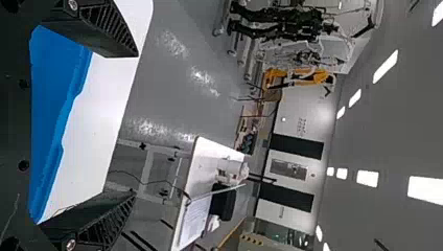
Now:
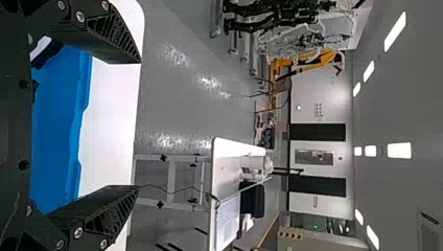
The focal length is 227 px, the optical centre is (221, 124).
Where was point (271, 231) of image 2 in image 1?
[234, 233]
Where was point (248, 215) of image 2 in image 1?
[215, 217]
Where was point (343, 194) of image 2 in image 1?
[308, 209]
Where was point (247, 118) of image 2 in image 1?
[231, 120]
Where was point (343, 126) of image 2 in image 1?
[321, 144]
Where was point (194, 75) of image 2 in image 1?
[189, 69]
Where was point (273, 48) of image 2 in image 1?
[271, 57]
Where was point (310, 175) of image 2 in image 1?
[282, 186]
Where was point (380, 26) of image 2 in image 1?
[374, 58]
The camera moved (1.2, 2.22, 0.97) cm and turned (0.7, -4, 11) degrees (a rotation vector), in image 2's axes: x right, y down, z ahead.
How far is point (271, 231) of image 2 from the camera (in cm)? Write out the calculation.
In image 1: (234, 233)
Lens distortion: small
Without the rotation = (234, 233) rotated by (-0.7, 4, -11) degrees = (271, 231)
Parallax in x = 271 - 271 = 0 px, too small to triangulate
Depth by eye ≈ 673.2 cm
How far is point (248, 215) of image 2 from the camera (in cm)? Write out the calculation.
In image 1: (215, 217)
Lens distortion: small
Without the rotation = (215, 217) rotated by (-0.7, 4, -11) degrees = (249, 218)
Parallax in y = 218 - 215 = 3 px, too small to triangulate
Depth by eye ≈ 160.6 cm
